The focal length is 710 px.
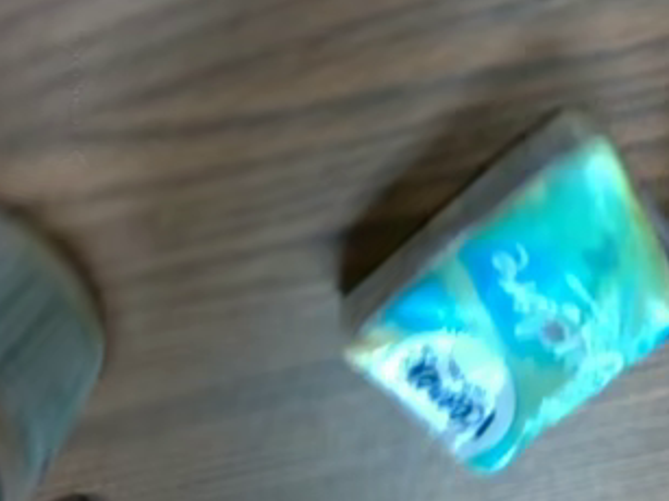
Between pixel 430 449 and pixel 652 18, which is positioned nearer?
pixel 652 18

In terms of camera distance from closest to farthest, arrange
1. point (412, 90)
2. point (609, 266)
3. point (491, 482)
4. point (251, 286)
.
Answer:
1. point (609, 266)
2. point (412, 90)
3. point (251, 286)
4. point (491, 482)

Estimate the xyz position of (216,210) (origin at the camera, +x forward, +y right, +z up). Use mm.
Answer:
(175, -27, 9)

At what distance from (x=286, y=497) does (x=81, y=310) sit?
0.079 meters

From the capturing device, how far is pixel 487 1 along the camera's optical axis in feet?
0.499

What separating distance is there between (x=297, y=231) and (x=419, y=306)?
3.9 centimetres

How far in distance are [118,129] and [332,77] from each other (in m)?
0.049

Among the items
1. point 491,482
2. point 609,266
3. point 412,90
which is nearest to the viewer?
point 609,266

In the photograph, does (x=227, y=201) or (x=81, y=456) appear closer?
(x=227, y=201)

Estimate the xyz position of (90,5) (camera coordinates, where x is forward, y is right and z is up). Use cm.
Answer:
(16.0, -4.9, 5.0)

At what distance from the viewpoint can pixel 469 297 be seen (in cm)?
14.7

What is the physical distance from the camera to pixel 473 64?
0.157 m

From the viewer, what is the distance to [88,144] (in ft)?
0.561

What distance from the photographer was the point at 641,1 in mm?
149

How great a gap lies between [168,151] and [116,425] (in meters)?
0.079

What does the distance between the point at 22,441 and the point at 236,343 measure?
0.059 m

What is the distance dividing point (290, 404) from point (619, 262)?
0.098m

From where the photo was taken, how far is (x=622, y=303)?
0.459ft

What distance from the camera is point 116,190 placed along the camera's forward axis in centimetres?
17.5

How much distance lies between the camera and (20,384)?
143mm

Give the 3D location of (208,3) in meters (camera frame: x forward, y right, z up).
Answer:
(0.157, -0.025, 0.052)

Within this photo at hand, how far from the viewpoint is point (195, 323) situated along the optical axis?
0.187 metres

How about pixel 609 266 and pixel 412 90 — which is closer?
pixel 609 266
